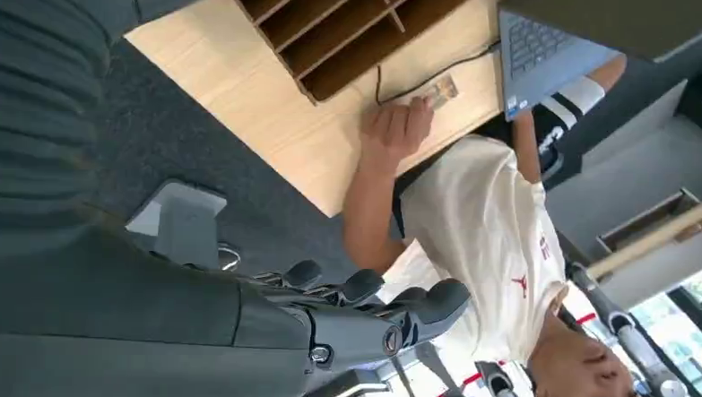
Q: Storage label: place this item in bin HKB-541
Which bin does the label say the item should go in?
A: Bin HKB-541
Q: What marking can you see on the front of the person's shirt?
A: There is a small red figure-shaped logo on the front of the shirt.
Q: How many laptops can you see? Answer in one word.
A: One
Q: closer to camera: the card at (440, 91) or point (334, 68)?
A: point (334, 68)
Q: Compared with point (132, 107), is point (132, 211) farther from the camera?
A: yes
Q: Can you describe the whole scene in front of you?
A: I see a tilted view of an indoor room where a person sits at a light wooden desk, with one hand resting near a small flat item. A laptop and a brown compartmented organizer are on the desk, and dark robotic fingers reach in from the side. There is dark flooring below and bright windows in the background.
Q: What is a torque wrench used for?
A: Tightening fasteners to a set torque
